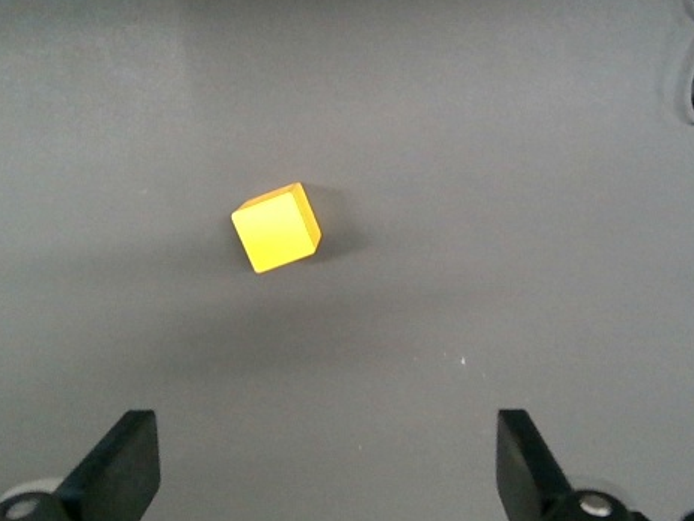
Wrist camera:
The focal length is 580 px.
Question: What's the depth of the point at (340, 168) in this frame? Reply in plain English.
Answer: The point at (340, 168) lies at roughly 471 millimeters from the camera.

Question: What's the depth of the point at (373, 51) in this frame? Reply in plain English.
Answer: The point at (373, 51) lies at roughly 443 millimeters from the camera.

Question: What's the depth of the point at (607, 511) in this frame? Reply in plain English.
Answer: The point at (607, 511) lies at roughly 104 millimeters from the camera.

Question: What's the depth of the point at (581, 364) in this frame? Reply in plain English.
Answer: The point at (581, 364) lies at roughly 507 millimeters from the camera.

